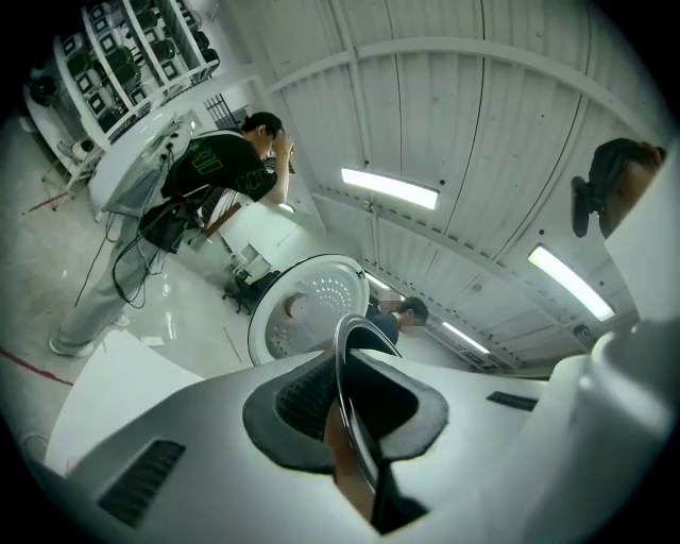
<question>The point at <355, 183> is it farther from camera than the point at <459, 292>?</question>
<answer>no</answer>
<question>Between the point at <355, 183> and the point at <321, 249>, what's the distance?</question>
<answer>217 centimetres</answer>
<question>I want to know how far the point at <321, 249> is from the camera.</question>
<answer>382 centimetres</answer>
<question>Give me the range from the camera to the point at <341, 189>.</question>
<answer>273 centimetres</answer>
